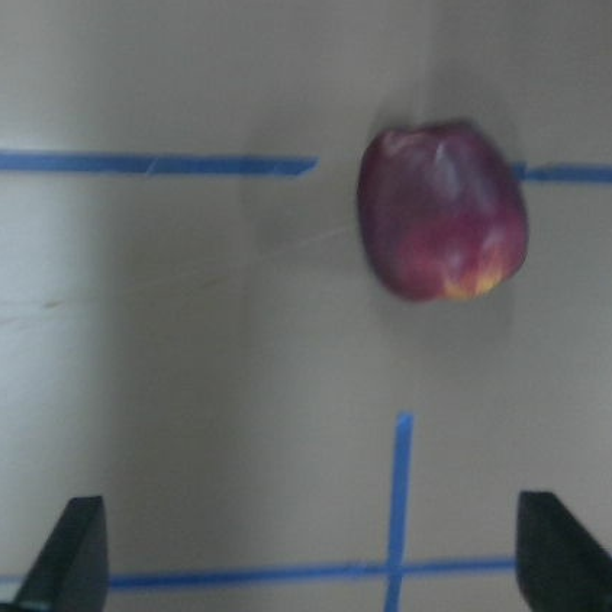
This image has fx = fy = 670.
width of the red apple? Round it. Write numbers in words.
Three inches
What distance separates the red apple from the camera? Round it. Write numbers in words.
Eleven inches
